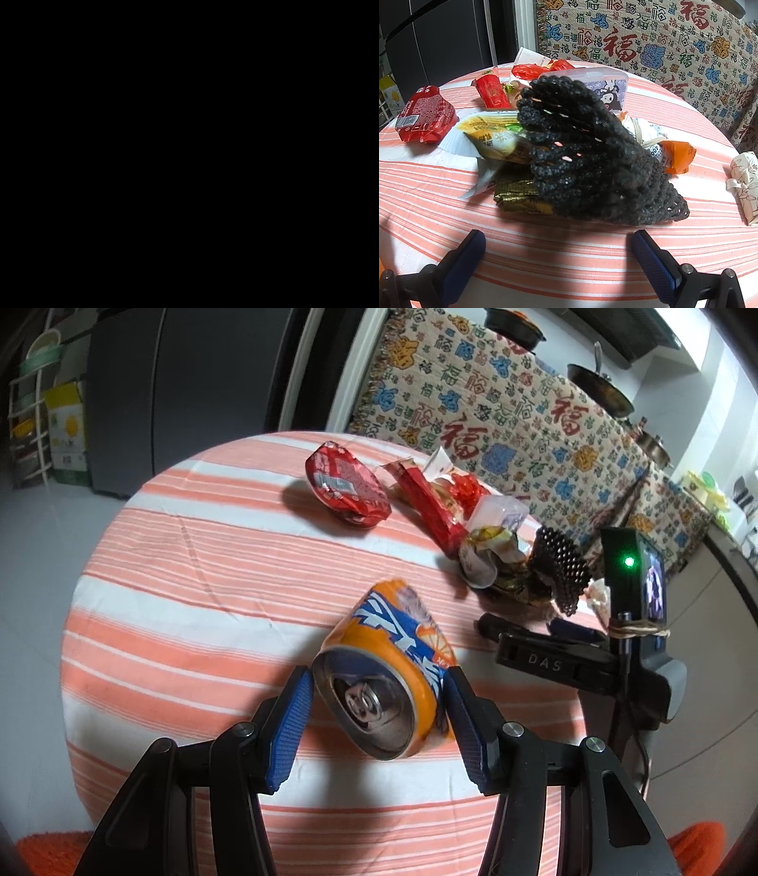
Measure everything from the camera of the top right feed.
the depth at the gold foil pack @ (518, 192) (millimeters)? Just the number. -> 100
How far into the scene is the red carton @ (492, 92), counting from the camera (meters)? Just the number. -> 0.178
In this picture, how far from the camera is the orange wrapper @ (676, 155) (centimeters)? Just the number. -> 12.1
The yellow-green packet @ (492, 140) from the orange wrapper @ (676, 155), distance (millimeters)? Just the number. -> 128
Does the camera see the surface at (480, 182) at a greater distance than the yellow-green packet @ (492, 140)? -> Yes.
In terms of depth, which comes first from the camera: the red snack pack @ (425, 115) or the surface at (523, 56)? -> red snack pack @ (425, 115)
